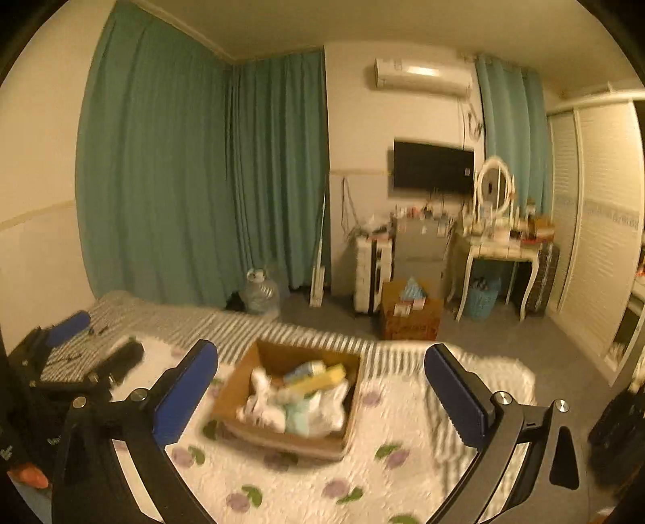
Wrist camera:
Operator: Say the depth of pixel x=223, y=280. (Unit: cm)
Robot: Pixel x=223, y=280 sits about 211.6 centimeters away.
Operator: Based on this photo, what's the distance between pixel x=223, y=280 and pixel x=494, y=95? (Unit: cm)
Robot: Best guess: 309.9 centimeters.
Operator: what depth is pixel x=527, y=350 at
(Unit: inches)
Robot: Approximately 53.4 inches.
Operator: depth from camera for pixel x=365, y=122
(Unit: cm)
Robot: Depth: 186.8 centimeters.
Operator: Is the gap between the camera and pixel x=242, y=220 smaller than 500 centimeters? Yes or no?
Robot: Yes
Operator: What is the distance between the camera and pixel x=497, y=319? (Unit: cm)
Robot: It's 179.3 centimeters away.
